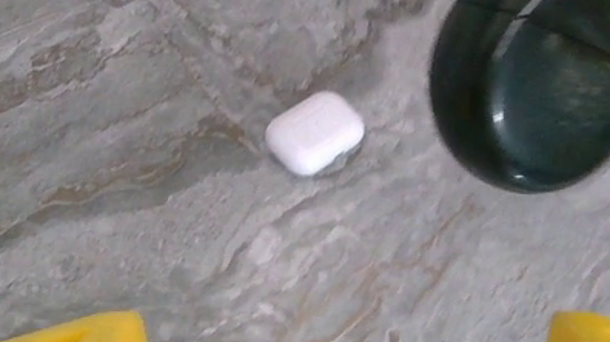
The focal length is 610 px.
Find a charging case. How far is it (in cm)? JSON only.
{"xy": [315, 134], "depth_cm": 37.6}
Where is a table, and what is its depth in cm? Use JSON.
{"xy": [67, 57], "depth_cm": 42.1}
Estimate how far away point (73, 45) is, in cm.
42.9
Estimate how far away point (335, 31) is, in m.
0.46
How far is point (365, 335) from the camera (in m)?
0.32
